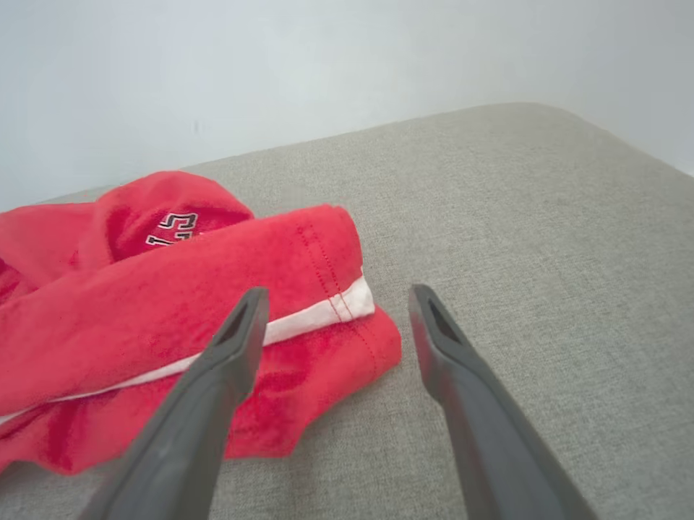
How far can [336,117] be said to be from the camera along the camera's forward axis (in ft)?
1.757

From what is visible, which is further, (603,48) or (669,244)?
(603,48)

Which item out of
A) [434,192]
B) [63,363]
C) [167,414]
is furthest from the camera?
[434,192]

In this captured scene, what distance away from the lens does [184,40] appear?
45.4 centimetres

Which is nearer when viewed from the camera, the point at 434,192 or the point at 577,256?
the point at 577,256

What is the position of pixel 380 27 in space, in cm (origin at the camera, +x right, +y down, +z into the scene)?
(4.5, -31.3, 46.8)

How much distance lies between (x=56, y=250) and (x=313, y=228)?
0.157 meters

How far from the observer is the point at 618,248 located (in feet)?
0.649

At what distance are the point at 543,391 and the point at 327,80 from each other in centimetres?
48.7

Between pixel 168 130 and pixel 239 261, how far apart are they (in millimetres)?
478

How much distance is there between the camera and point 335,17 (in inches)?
18.01

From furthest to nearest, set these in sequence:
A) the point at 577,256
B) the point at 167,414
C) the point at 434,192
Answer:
1. the point at 434,192
2. the point at 577,256
3. the point at 167,414

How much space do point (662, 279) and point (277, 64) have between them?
489 mm

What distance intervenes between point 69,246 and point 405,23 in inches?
18.70

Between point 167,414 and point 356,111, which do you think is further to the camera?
point 356,111

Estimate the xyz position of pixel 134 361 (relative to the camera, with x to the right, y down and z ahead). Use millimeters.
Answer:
(-78, 37, 130)

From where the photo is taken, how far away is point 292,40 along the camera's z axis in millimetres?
468

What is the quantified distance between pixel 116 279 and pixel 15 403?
56 millimetres

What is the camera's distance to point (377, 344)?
0.146 metres

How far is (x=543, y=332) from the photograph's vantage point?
0.163 metres

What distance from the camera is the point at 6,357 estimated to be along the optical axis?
13.2cm

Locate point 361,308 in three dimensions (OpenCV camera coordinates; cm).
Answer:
(0.6, 2.0, 14.7)

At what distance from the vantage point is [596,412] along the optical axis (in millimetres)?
136
